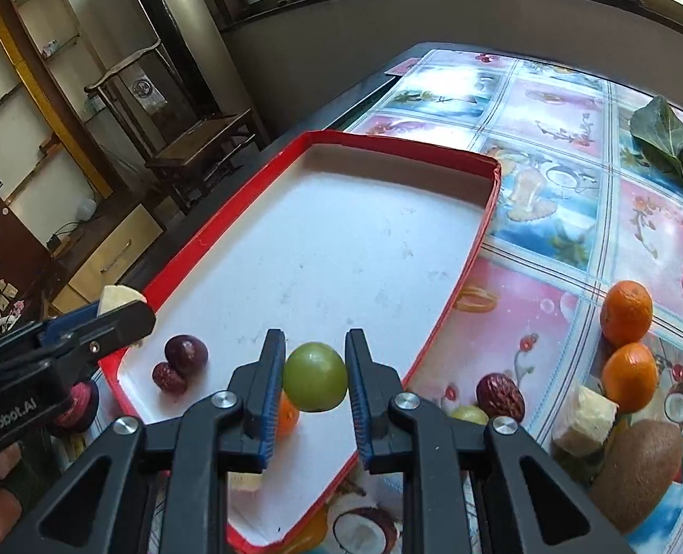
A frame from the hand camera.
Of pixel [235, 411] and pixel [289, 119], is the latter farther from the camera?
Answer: yes
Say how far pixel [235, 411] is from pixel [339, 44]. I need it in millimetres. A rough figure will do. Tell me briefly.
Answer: Close to 1518 mm.
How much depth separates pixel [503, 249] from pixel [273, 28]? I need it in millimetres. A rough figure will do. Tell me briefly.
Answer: Just about 1045 mm.
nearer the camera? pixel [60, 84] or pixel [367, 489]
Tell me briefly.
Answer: The nearer one is pixel [367, 489].
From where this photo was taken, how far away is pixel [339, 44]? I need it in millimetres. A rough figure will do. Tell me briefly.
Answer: I'd estimate 1163 mm.
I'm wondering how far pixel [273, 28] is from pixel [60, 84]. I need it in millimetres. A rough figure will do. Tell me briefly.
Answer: Estimated: 1171 mm.
